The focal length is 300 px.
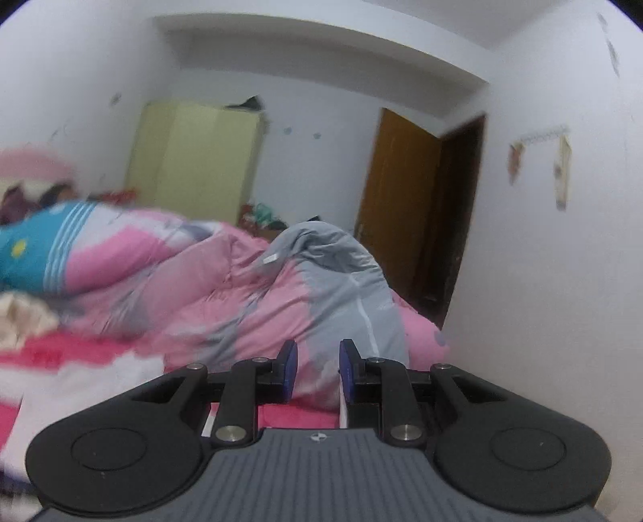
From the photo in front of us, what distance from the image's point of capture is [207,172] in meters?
2.115

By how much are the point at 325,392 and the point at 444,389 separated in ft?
2.129

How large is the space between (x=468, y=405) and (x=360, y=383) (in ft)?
0.107

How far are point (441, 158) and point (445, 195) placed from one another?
392mm

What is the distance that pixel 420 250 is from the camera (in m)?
2.493

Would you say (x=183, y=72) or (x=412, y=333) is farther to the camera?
(x=183, y=72)

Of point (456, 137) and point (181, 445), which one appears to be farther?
point (456, 137)

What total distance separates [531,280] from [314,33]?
85.97 inches

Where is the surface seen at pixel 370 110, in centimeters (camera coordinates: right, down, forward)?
(48.3, -148.4, 239.9)

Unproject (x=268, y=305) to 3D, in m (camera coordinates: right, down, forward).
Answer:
(-0.127, 0.083, 0.762)

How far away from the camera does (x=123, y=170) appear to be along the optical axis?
1943 millimetres

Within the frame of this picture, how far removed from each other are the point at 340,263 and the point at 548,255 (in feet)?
3.335

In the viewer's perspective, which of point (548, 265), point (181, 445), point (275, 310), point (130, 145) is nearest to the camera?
point (181, 445)

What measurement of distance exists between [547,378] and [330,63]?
2.873 metres

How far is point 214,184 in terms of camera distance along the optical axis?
7.031ft

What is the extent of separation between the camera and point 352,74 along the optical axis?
2.307 metres

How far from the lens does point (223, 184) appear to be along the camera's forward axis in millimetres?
2155

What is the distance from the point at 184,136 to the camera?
79.02 inches

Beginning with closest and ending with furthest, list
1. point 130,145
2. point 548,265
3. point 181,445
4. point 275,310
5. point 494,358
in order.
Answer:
point 181,445
point 275,310
point 548,265
point 494,358
point 130,145

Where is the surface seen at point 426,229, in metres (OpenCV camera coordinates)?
(0.946, -0.387, 2.468)

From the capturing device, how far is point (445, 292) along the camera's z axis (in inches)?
78.96

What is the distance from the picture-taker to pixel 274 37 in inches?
82.41

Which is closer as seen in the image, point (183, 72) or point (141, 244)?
point (141, 244)
